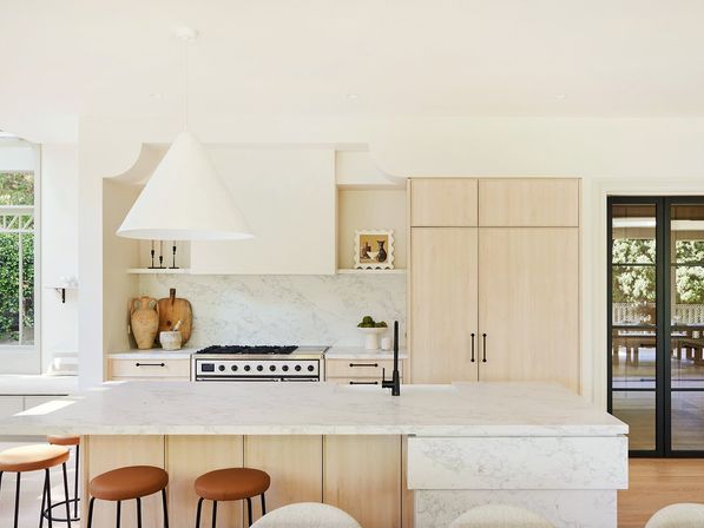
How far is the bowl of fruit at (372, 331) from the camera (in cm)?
498.2
